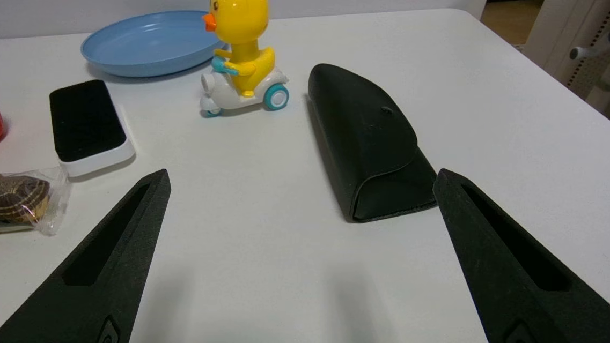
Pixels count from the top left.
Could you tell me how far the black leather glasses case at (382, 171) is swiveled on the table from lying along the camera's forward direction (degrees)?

11°

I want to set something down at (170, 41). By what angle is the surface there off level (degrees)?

2°

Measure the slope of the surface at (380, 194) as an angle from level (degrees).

80°

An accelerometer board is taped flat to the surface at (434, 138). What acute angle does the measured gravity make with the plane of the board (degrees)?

90°

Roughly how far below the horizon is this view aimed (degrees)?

41°

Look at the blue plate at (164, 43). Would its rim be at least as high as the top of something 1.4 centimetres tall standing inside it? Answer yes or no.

yes

